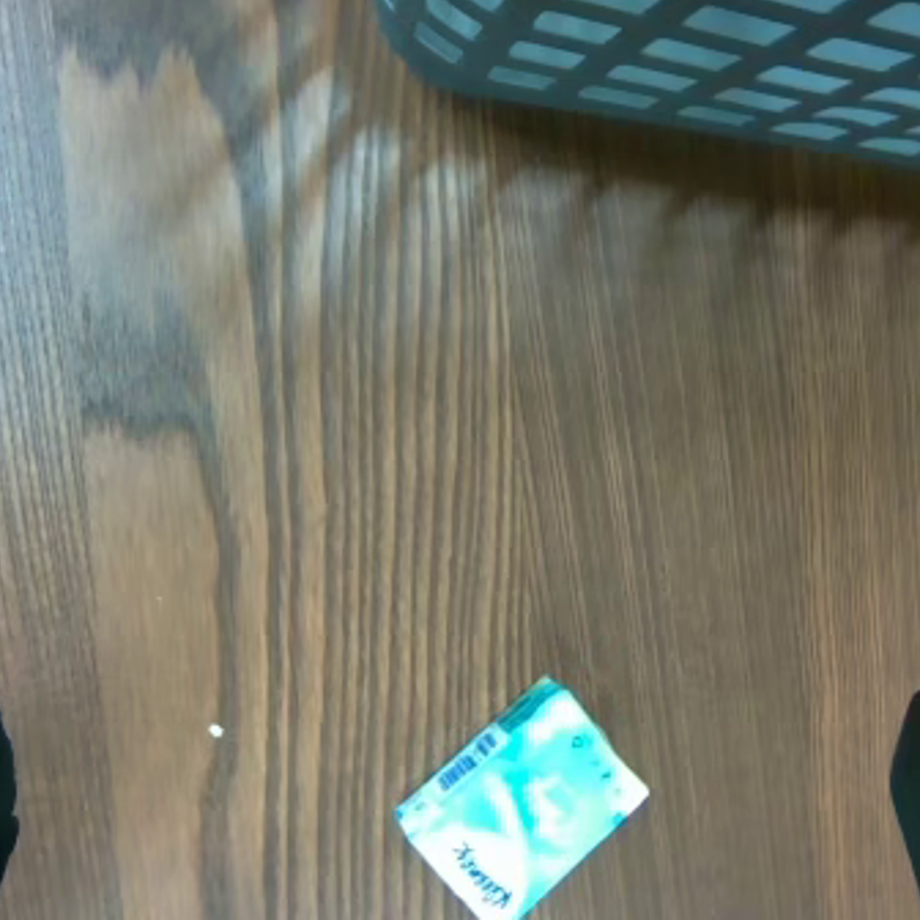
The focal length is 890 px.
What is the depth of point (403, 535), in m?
0.323
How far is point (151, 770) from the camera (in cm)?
30.0
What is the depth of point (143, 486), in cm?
30.0
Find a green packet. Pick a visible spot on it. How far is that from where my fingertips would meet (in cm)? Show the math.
Where the fingertips would meet: pixel (445, 744), depth ≈ 9.5 cm
Green packet: pixel (535, 795), depth ≈ 30.7 cm
Forward = object depth - fingertip depth = 30.7 - 9.5 = 21.2 cm
Right of the fingertips ≈ 2.9 cm
Down from the fingertips ≈ 9.3 cm
Distance = sqrt(forward^2 + right^2 + down^2) = sqrt(21.2^2 + 2.9^2 + 9.3^2) = 23.3 cm
